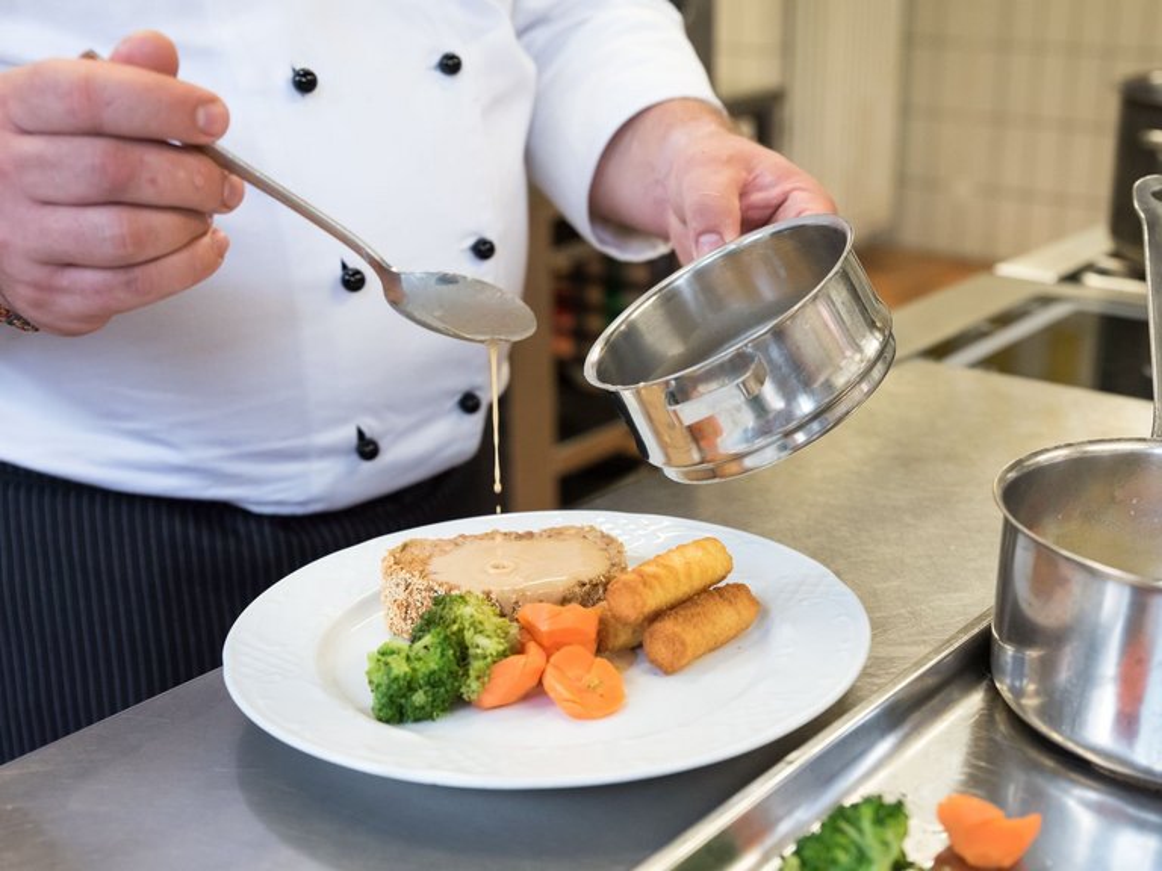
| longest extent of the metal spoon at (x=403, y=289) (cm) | 26.2 |
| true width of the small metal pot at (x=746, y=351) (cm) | 12.4 |
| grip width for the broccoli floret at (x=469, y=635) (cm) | 4.1 |
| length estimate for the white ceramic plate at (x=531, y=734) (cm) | 27.3 |
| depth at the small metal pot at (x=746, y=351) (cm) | 92.1 |
